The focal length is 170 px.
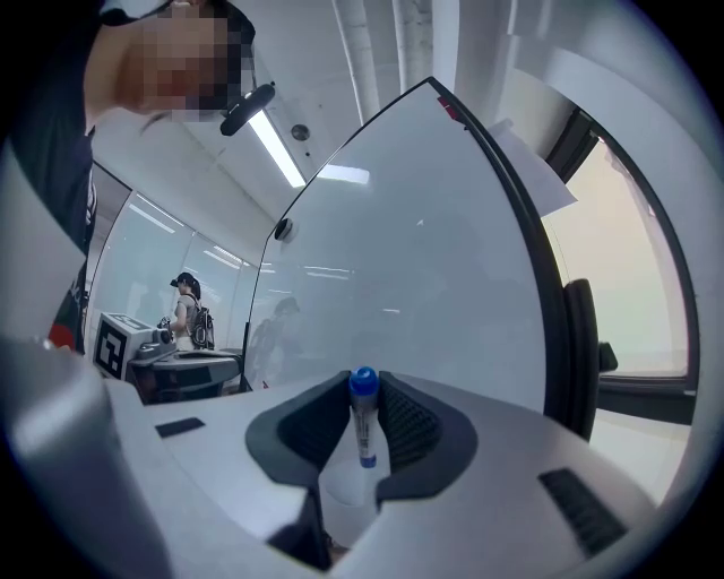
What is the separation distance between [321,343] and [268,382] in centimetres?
38.0

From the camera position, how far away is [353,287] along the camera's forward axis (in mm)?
277

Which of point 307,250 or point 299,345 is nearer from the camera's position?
point 299,345

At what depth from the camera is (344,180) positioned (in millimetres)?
399

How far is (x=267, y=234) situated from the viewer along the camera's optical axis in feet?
10.551

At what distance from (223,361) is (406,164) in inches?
15.06

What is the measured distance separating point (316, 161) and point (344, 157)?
220.9 cm

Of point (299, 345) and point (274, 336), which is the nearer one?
point (299, 345)

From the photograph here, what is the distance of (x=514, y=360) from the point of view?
10.5 centimetres

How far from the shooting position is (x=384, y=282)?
23.1 centimetres

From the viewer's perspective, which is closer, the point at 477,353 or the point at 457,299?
the point at 477,353

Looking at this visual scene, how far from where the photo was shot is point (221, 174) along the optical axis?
77.00 inches

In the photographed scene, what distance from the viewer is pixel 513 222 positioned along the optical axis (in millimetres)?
123

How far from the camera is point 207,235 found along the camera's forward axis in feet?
6.685

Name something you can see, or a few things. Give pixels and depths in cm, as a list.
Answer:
- marker (362,421): 10.2 cm

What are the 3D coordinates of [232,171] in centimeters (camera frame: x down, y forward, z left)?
(-190.5, 201.8, 209.2)

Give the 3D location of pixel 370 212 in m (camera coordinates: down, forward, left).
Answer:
(-0.138, 0.287, -0.014)

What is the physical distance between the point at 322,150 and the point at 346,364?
259.8 centimetres
